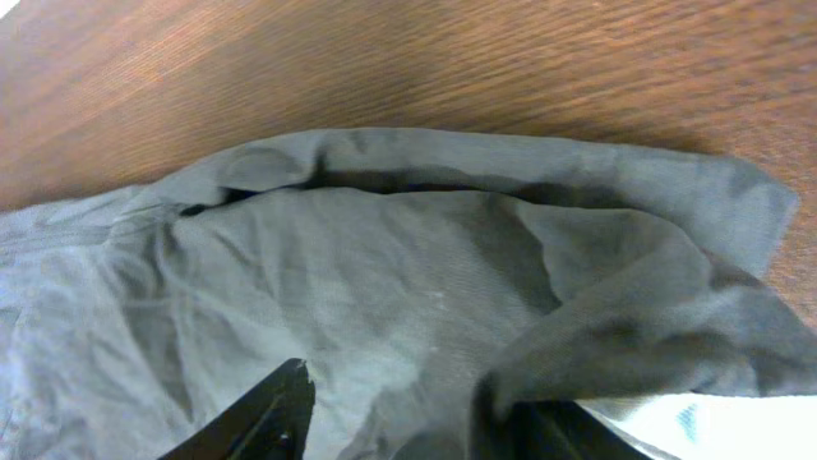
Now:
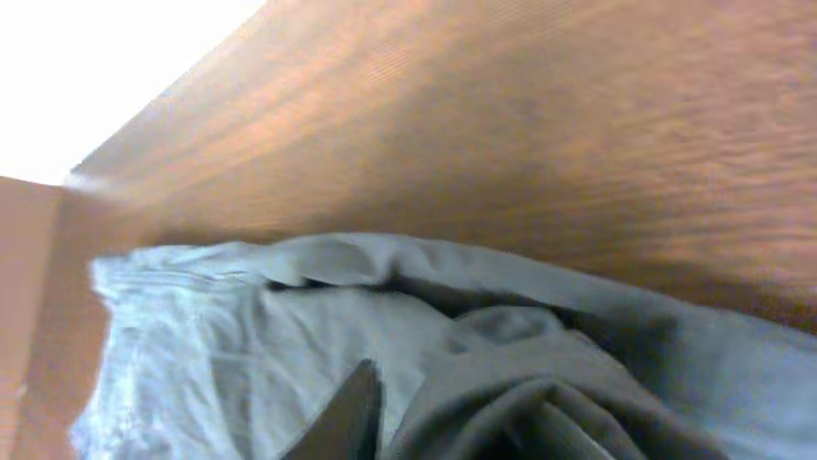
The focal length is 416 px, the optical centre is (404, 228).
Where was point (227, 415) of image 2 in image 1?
[147, 365]
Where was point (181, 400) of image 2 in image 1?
[87, 364]
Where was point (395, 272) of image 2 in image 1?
[321, 167]
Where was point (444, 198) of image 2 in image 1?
[359, 100]
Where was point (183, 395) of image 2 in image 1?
[93, 359]
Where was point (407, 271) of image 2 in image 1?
[335, 163]
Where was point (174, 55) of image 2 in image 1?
out of view
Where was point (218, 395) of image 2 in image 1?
[139, 346]
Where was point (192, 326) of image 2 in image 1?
[89, 283]
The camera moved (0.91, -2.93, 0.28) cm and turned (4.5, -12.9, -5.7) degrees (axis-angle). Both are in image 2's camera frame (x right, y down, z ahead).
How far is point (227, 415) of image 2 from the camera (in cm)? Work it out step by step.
In image 1: (147, 365)
Lens distortion: small
With the camera's turn undone = (147, 365) rotated by (-4.5, 12.9, 5.7) degrees = (245, 365)
Shift in y = 365 - 415 = -50 px
Pixels from centre = 365 - 228 = 137 px
Depth = (focal length * move down - pixels from centre * move ahead) / shift = (416 * (-2.93) - 137 * 0.28) / (-50) = (-1218.88 - 38.36) / (-50) = -1257.24 / (-50) = 25.1 cm
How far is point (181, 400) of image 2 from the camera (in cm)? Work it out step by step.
In image 1: (87, 364)
Lens distortion: small
With the camera's turn undone = (87, 364) rotated by (-4.5, 12.9, 5.7) degrees = (198, 356)
Shift in y = 356 - 400 = -44 px
Pixels from centre = 356 - 228 = 128 px
Depth = (focal length * move down - pixels from centre * move ahead) / shift = (416 * (-2.93) - 128 * 0.28) / (-44) = (-1218.88 - 35.84) / (-44) = -1254.72 / (-44) = 28.5 cm
